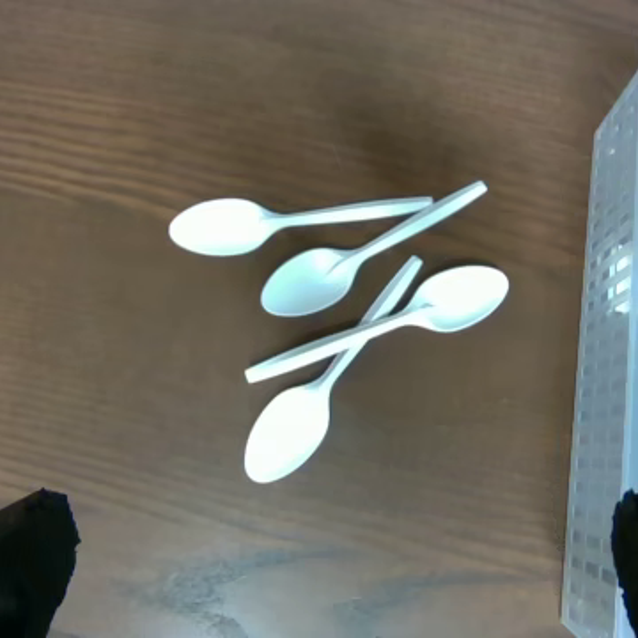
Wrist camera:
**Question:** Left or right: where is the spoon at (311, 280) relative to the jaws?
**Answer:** left

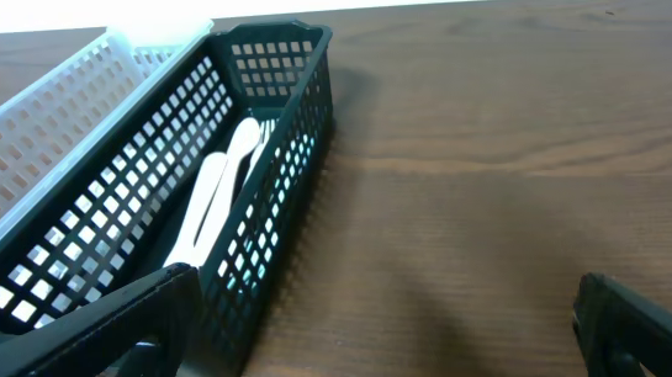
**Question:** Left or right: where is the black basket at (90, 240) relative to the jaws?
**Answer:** left

